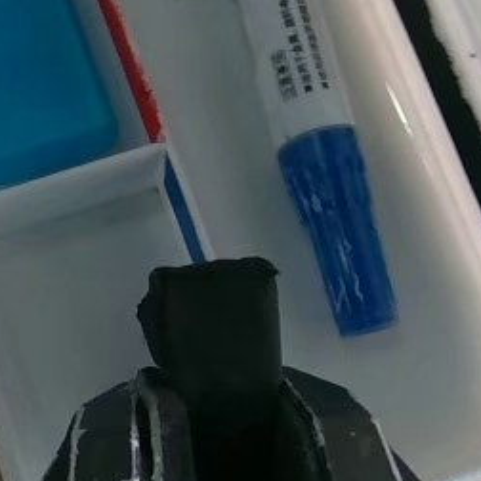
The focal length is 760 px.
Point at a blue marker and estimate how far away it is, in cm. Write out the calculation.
Pixel: (304, 98)
Endpoints: (264, 102), (340, 82)
Apparent span = sqrt((340 - 264)^2 + (102 - 82)^2) = 79 px
Real span: about 1.2 cm
Depth = focal length * real span / apparent span = 760 * 1.2 / 79 = 11.5 cm
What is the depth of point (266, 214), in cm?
12.9
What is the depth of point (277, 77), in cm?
12.3
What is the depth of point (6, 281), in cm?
12.6
